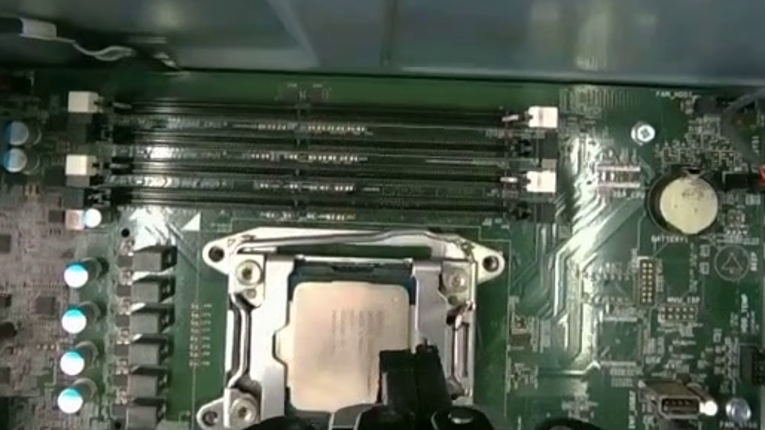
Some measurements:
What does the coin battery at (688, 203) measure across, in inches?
0.9
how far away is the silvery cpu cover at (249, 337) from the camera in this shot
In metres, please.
0.197
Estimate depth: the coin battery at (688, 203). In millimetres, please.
199
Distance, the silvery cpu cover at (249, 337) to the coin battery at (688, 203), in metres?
0.155
